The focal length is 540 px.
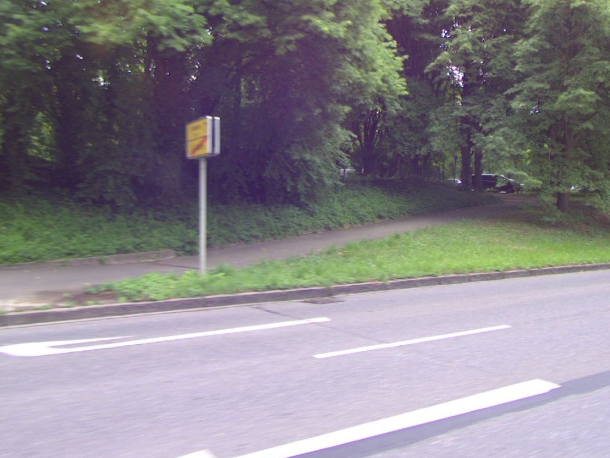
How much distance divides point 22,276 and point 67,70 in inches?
312

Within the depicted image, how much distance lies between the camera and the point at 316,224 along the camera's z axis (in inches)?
708

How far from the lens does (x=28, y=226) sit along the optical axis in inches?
462

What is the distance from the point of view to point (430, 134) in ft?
70.0

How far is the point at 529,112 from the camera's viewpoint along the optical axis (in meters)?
19.0

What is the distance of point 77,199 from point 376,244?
26.0ft

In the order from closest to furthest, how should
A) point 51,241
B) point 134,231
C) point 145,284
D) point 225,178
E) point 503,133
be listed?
point 145,284
point 51,241
point 134,231
point 225,178
point 503,133

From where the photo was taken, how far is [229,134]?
17.3 meters

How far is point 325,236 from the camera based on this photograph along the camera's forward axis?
15.5m

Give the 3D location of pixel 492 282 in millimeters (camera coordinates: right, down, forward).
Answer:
(3457, 938, 10358)

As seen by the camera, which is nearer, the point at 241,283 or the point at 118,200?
the point at 241,283

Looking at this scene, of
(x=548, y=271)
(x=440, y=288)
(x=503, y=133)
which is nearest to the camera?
(x=440, y=288)

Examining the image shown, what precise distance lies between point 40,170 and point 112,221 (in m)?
3.38

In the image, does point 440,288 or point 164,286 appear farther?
point 440,288

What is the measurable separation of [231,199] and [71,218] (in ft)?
17.9

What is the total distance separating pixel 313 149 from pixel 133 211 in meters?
5.07

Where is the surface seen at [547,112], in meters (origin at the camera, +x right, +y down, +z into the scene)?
(9.59, -4.44, 21.93)

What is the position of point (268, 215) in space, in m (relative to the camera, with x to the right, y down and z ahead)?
(-1.15, -0.42, 16.70)

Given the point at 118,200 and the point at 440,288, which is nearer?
the point at 440,288

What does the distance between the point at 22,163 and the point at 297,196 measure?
9576 millimetres

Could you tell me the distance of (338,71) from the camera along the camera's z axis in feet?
39.2

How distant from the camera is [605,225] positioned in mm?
20959

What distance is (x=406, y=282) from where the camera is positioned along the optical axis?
10338 millimetres
